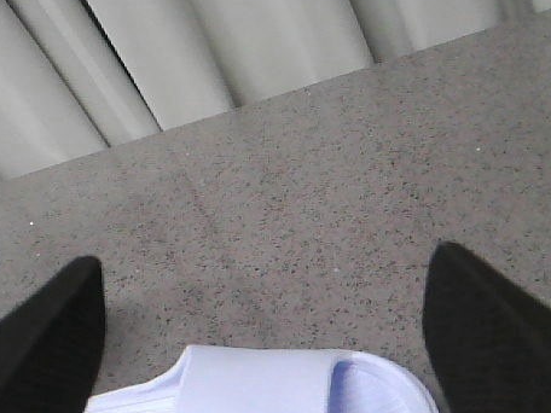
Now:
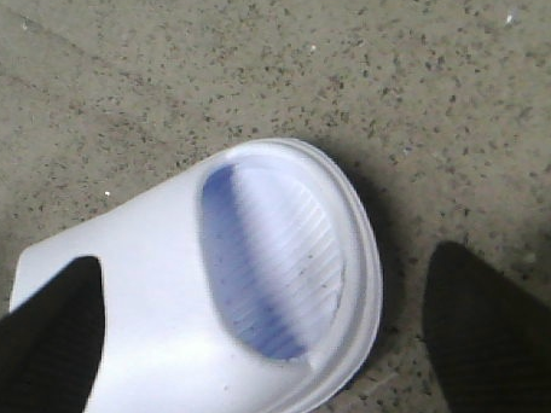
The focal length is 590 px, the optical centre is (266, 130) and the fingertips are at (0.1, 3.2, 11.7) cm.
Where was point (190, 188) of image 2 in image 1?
[325, 364]
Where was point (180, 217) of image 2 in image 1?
[315, 379]
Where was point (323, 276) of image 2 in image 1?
out of view
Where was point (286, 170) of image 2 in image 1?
[394, 385]
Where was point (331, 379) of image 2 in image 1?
out of view
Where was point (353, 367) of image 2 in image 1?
out of view
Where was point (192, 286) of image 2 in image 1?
out of view
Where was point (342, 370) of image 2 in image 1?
out of view
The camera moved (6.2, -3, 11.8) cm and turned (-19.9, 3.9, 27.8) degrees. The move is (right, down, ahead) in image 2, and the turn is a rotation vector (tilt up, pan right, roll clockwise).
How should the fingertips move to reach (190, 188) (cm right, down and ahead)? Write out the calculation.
Same point in image 1: (325, 364)
Lens distortion: small
With the camera's turn undone = (325, 364) rotated by (19.9, -3.9, -27.8) degrees = (331, 114)
Disparity in x = 331 − 190 = 141 px
Pixels from centre = 331 − 266 = 65 px
Depth = (focal length × move right − pixels from centre × move ahead) / disparity = (590 × 6.2 − 65 × 11.8) / 141 = (3658 − 767) / 141 = 2891 / 141 = 20.5 cm
Right of the camera = (x − centre x) × depth / focal length = (190 − 266) × 20.5 / 590 = -2.6 cm
Down from the camera = (y − centre y) × depth / focal length = (188 − 130) × 20.5 / 590 = 2.0 cm
From the fingertips = (right, down, depth) − fingertips = (-2.6, 2.0, 20.5) − (0.1, 3.2, 11.7) = (-2.7, -1.2, 8.8) cm
Would closing now pinch that exact spot? no
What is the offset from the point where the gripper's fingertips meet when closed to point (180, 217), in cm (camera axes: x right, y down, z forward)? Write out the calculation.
Same point in image 1: (315, 379)
Lens distortion: small
With the camera's turn undone = (315, 379) rotated by (19.9, -3.9, -27.8) degrees = (329, 130)
Disparity in x = 329 − 180 = 149 px
Pixels from centre = 329 − 266 = 63 px
Depth = (focal length × move right − pixels from centre × move ahead) / disparity = (590 × 6.2 − 63 × 11.8) / 149 = (3658 − 743.4) / 149 = 2914.6 / 149 = 19.6 cm
Right of the camera = (x − centre x) × depth / focal length = (180 − 266) × 19.6 / 590 = -2.9 cm
Down from the camera = (y − centre y) × depth / focal length = (217 − 130) × 19.6 / 590 = 2.9 cm
From the fingertips = (right, down, depth) − fingertips = (-2.9, 2.9, 19.6) − (0.1, 3.2, 11.7) = (-3.0, -0.3, 7.9) cm
Would closing now pinch that exact spot? no
